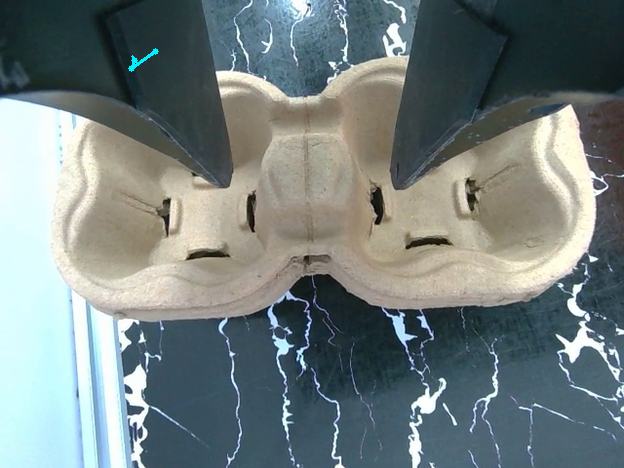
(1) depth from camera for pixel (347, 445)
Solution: About 7.8 inches
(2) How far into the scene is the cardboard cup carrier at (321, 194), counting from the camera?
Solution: About 5.9 inches
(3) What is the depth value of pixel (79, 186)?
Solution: About 6.2 inches
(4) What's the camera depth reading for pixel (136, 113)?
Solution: About 3.0 inches
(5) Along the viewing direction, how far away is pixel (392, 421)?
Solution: About 7.8 inches
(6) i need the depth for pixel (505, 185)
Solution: About 6.7 inches
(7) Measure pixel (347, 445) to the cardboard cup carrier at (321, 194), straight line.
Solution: About 5.3 inches
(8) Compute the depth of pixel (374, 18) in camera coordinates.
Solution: About 10.0 inches
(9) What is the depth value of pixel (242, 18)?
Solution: About 10.5 inches
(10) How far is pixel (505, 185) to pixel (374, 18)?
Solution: About 6.0 inches
